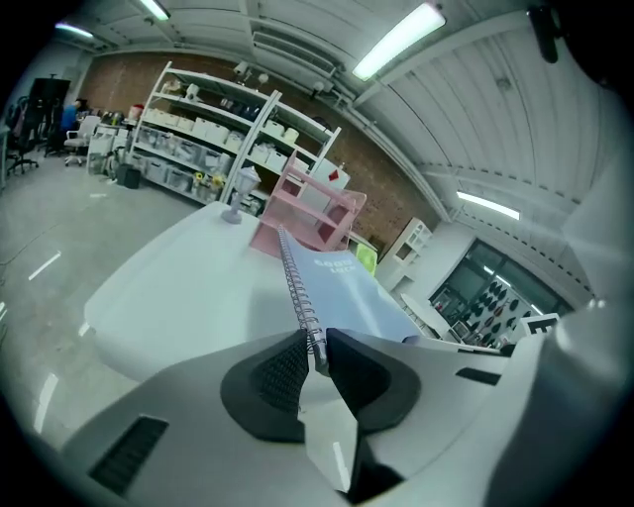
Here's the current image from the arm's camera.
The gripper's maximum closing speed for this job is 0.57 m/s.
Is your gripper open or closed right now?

It is closed on the spiral binding of a notebook.

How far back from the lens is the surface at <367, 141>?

2.39 m

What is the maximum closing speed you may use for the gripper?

The maximum closing speed is 0.57 m/s.

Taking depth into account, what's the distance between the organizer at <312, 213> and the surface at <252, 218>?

0.33 m

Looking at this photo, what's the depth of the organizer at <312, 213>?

0.40 m

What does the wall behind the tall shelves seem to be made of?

It seems to be made of brick.

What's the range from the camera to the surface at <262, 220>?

0.38 m

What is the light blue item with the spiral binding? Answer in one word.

Notebook

